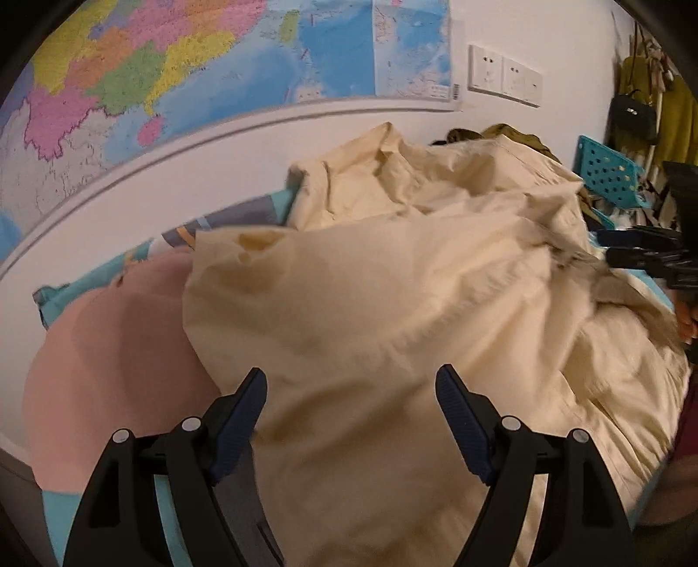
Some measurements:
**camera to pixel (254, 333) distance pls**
0.153 m

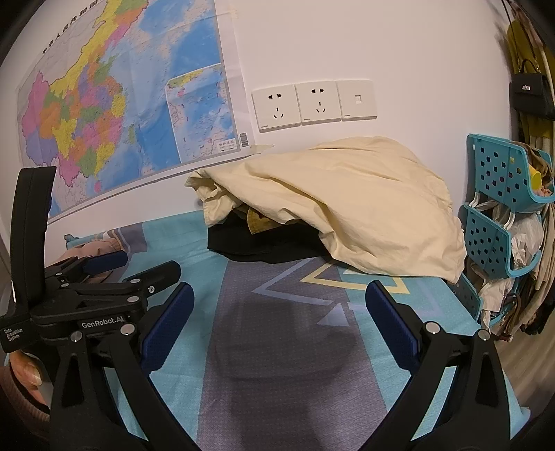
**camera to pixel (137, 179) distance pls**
0.423 m

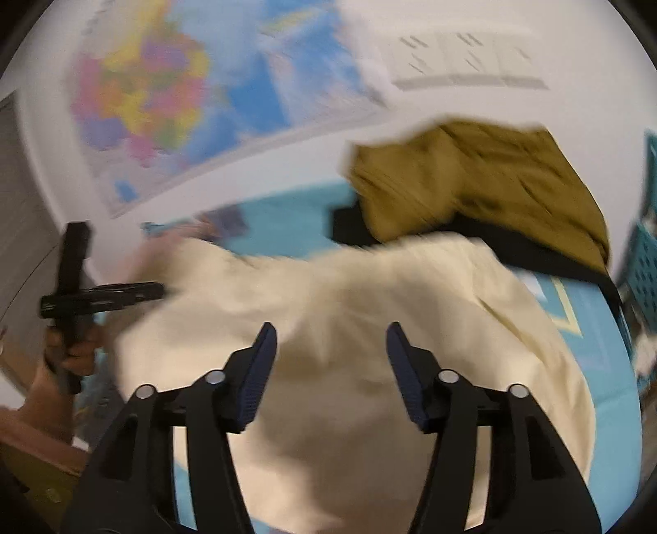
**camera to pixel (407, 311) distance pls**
0.171 m

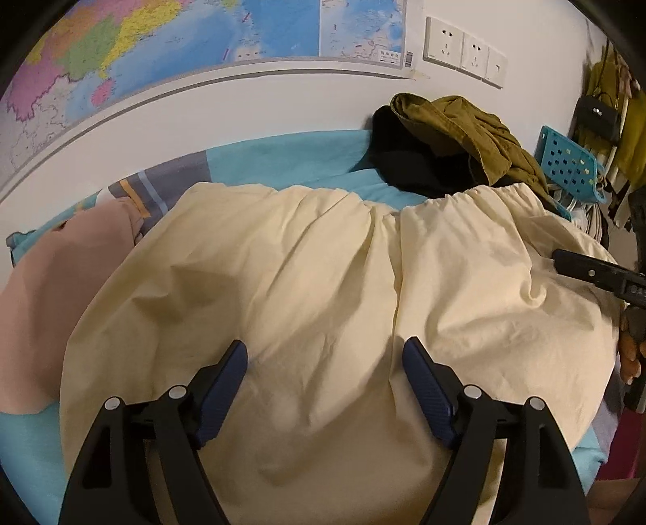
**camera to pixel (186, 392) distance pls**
0.067 m

